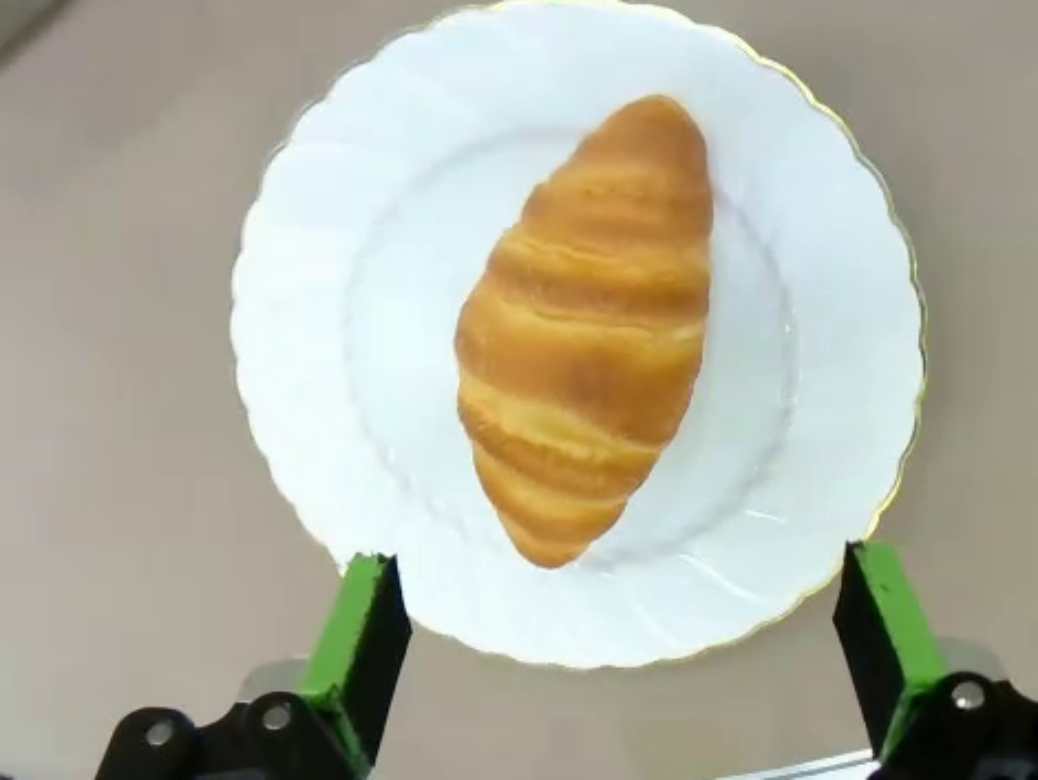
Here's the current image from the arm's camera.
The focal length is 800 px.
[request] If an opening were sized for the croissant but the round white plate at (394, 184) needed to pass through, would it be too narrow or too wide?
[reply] too narrow
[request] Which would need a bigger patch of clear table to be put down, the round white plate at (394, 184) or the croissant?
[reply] the round white plate
